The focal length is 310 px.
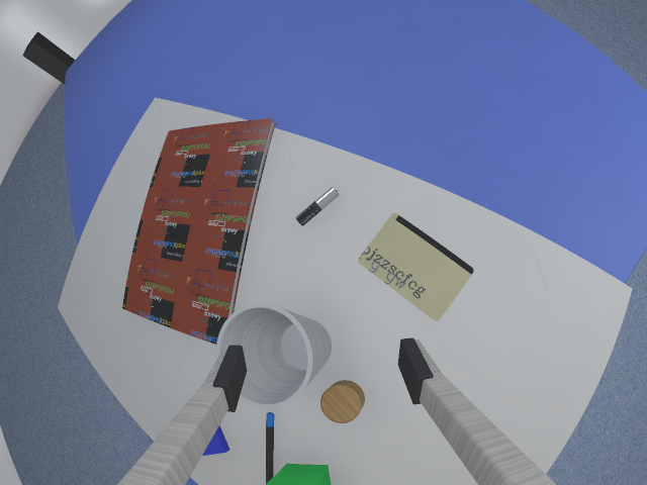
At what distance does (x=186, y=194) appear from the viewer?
326mm

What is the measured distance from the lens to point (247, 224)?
29.8cm

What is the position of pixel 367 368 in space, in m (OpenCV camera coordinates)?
(0.037, 0.105, 0.240)

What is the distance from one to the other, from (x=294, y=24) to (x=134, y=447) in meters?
1.828

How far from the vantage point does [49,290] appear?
1618mm

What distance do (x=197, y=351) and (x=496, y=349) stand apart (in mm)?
283

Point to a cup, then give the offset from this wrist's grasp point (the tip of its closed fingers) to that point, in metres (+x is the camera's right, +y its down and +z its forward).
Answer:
(275, 352), offset (-0.041, 0.044, 0.124)

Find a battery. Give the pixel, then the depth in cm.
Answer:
(317, 206), 27.5 cm

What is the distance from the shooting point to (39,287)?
168.1 cm

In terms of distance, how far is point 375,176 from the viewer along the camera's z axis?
0.906ft

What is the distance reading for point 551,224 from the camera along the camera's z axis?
0.721ft

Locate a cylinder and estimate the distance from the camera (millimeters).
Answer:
(343, 401), 218 millimeters

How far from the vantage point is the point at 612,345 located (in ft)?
0.582

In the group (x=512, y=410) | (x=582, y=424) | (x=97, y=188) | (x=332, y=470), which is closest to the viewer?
(x=512, y=410)

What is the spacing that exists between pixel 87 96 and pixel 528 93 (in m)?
0.856

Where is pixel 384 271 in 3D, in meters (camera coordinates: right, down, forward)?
(0.051, 0.024, 0.254)

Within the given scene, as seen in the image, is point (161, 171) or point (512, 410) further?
point (161, 171)

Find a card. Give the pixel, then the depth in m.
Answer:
(416, 266), 0.247 m

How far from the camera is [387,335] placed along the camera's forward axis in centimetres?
24.2

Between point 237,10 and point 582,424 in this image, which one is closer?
point 237,10

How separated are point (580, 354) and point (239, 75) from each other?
1.629 feet

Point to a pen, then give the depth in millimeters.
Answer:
(269, 446), 239 millimeters

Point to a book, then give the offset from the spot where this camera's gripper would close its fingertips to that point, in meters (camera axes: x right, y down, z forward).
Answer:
[197, 226], offset (-0.134, -0.066, 0.183)
